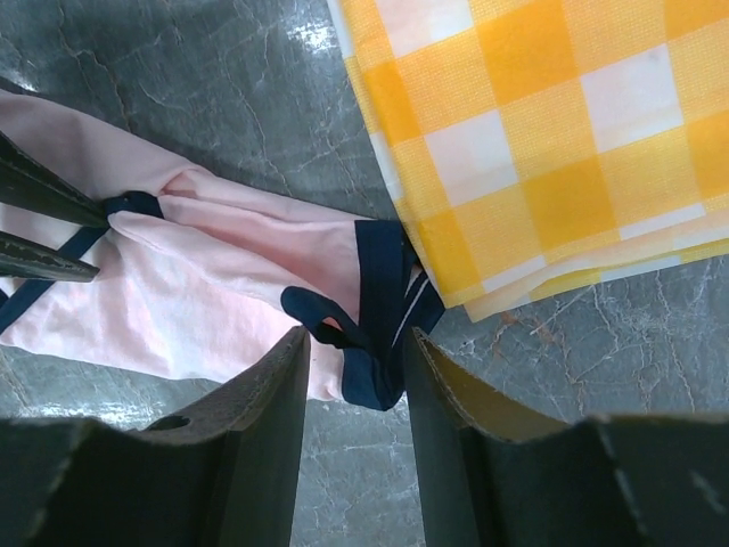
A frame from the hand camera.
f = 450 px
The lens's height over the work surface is 17 centimetres.
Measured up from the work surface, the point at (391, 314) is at 2 centimetres.
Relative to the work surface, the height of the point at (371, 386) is 3 centimetres.
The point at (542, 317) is 0 centimetres above the work surface.
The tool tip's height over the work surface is 3 centimetres.
